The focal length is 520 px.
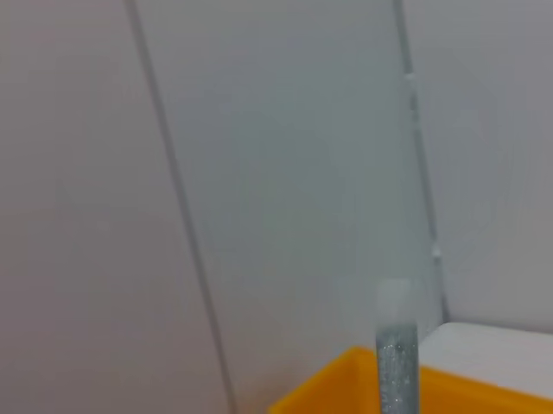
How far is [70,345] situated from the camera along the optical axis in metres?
0.336

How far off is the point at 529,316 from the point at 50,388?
0.568m

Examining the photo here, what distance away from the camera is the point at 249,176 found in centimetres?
45.5

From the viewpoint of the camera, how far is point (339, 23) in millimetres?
556

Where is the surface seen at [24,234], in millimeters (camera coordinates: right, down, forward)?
(-145, 15, 314)

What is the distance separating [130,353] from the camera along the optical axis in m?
0.368

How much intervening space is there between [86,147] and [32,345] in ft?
0.416

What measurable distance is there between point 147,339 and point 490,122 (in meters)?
0.472

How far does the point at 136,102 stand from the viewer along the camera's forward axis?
37.1 centimetres

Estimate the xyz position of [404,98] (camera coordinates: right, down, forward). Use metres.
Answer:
(0.167, -0.138, 0.661)

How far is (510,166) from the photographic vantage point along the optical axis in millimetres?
629

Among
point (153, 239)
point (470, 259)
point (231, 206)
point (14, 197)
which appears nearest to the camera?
point (14, 197)

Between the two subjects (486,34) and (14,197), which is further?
(486,34)

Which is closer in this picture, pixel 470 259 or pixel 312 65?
pixel 312 65

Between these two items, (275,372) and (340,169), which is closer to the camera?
(275,372)

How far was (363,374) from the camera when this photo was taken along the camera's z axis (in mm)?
442

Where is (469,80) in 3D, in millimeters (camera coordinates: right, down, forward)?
(236, -153, 631)

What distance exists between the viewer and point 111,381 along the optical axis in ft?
1.173

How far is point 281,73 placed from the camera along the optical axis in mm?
486

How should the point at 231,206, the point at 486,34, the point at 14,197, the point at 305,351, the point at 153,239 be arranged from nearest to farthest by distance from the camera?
the point at 14,197 → the point at 153,239 → the point at 231,206 → the point at 305,351 → the point at 486,34

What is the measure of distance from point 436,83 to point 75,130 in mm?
470

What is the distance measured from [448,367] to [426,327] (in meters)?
0.085

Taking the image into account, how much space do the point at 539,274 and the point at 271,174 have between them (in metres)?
0.380
